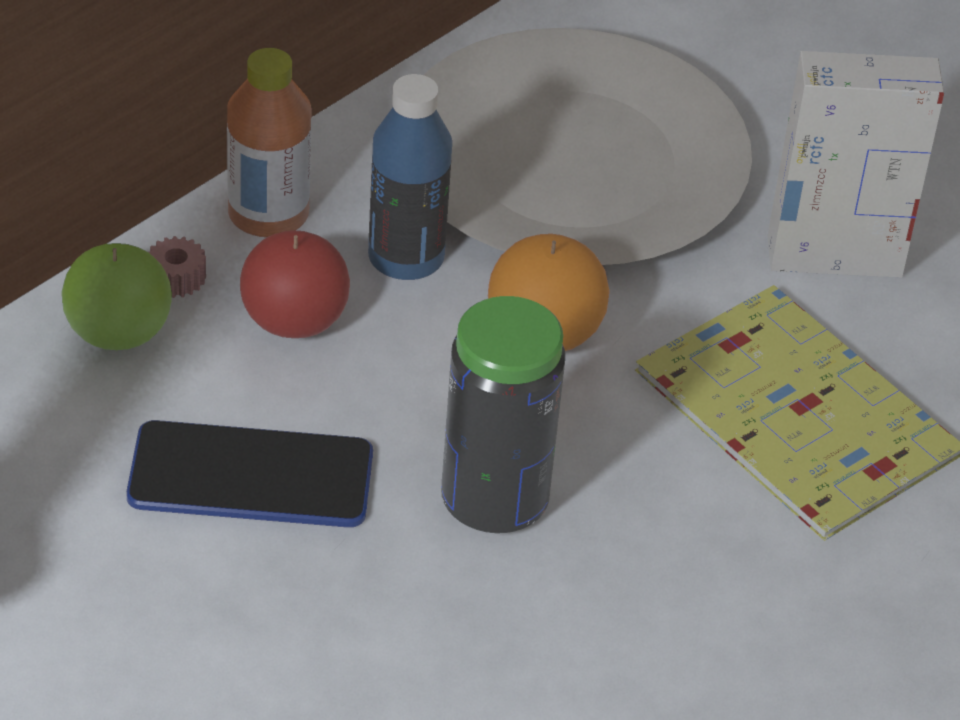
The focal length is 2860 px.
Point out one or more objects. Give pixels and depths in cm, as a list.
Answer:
- plate (588, 143): 209.4 cm
- book (799, 411): 191.1 cm

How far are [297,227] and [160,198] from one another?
2.178ft

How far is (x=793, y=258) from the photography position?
2.007 metres

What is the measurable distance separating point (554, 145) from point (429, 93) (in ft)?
0.700

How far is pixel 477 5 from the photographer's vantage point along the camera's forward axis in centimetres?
288.6

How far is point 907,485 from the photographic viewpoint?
1.880 m

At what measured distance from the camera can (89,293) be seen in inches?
74.04

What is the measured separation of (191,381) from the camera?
6.265ft

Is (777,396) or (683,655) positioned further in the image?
(777,396)

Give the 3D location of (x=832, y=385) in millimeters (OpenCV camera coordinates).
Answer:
(238, 17, 1929)

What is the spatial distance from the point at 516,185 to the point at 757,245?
7.01 inches

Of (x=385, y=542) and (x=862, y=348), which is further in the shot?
(x=862, y=348)

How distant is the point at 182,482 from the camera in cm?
183.6

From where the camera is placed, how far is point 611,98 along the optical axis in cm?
213.1

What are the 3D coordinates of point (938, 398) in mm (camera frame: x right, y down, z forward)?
(311, 26, 1940)

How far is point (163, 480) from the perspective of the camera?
1836 mm

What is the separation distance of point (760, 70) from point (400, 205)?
371mm

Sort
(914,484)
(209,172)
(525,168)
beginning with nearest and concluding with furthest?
(914,484) < (525,168) < (209,172)
